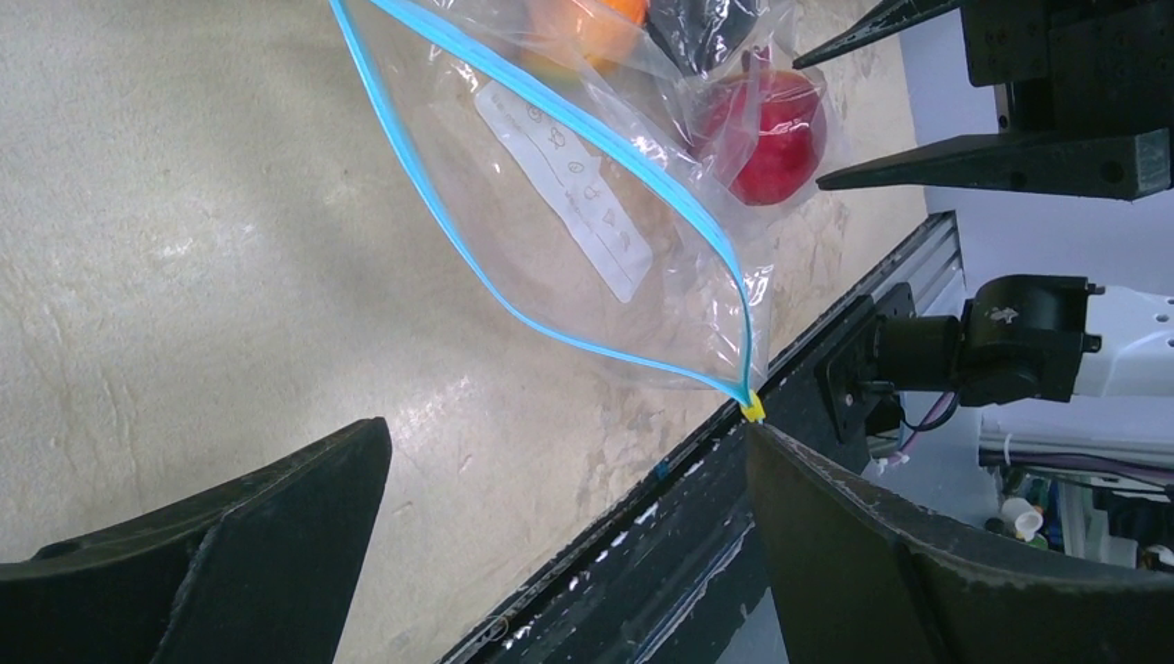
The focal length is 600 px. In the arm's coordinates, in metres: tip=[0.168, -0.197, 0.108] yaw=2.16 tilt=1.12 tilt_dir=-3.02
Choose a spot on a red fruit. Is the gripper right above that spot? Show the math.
Red fruit: at (775, 172)
Going straight down, the gripper lands at: (387, 417)
Gap right in the image ~ 0.183 m
Gap up in the image ~ 0.128 m
Image right, in the arm's axes = (cos(yaw), sin(yaw)) = (cos(2.16), sin(2.16)) = (-0.556, 0.831)
Image up, in the arm's axes = (-sin(yaw), cos(yaw)) = (-0.831, -0.556)
Move = gap right * image right + gap up * image up = 0.183 * (-0.556, 0.831) + 0.128 * (-0.831, -0.556) = (-0.208, 0.081) m
Target = tip + move = (0.168, -0.197) + (-0.208, 0.081) = (-0.040, -0.116) m
Distance to move = sqrt((-0.208)**2 + 0.081**2) = 0.223 m
Lined up (within 0.02 m)? 0.223 >= 0.02, so no
